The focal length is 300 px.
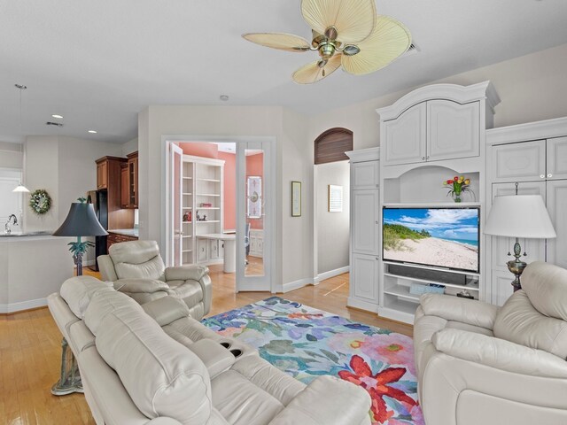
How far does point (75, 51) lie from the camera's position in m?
3.04

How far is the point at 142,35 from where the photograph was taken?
2770mm

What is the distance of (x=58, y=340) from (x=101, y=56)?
2989 mm

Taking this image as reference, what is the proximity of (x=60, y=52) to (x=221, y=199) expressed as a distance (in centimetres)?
440

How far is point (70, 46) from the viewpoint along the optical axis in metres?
2.94

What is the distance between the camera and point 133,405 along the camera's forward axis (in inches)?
35.1

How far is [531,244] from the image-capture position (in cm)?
280

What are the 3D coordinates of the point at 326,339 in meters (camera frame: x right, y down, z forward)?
(0.44, 1.29, 3.05)

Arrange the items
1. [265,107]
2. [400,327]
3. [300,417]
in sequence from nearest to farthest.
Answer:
[300,417] < [400,327] < [265,107]

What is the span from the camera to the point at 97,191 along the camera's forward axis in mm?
6449

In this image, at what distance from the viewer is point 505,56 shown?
10.4 feet

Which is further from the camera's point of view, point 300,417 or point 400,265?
point 400,265

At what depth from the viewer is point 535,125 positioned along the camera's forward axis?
9.00ft

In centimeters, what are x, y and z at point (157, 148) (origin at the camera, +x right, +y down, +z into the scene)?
(-195, -99, 466)

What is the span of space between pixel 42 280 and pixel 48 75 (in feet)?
8.82

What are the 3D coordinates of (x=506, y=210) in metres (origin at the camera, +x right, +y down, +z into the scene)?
(1.89, -0.02, 2.55)

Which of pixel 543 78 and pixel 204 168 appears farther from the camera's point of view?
pixel 204 168

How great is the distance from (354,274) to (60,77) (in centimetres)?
447

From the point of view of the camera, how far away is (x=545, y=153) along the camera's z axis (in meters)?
2.73

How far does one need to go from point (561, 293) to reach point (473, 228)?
1.60 metres

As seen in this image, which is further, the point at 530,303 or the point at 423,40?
the point at 423,40

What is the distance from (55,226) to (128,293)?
5.01 meters

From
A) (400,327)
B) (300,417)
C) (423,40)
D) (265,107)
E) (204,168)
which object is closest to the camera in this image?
(300,417)
